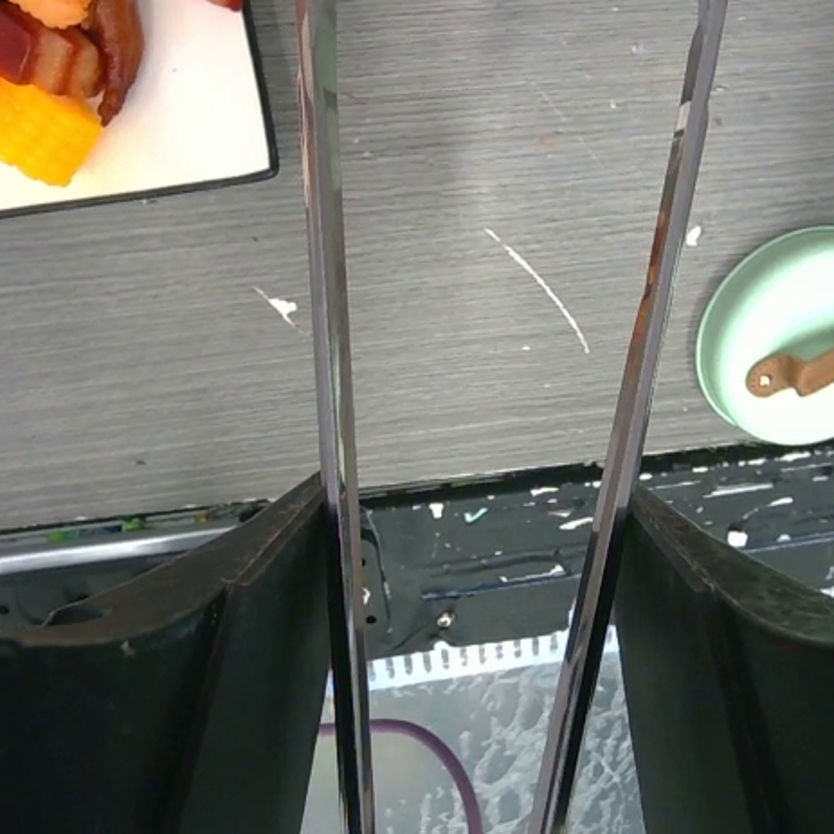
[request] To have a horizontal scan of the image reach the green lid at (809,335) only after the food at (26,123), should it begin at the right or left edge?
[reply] left
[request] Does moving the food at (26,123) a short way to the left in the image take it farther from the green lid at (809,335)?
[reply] yes
